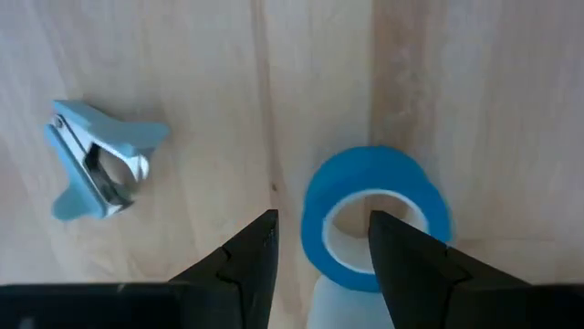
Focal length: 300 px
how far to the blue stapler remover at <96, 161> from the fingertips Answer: 10.8 centimeters.
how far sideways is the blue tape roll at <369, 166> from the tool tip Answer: Right by 2.1 centimeters.
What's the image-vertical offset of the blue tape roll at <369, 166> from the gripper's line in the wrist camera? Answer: Up by 1.4 centimeters.
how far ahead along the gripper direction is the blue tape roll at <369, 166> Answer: 1.8 centimeters.
